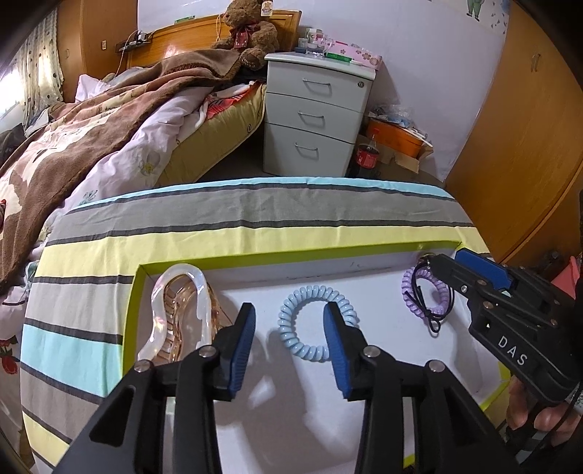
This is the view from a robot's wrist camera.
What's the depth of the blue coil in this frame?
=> roughly 0.150 meters
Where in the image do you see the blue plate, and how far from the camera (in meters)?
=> not in frame
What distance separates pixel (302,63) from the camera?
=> roughly 0.583 meters
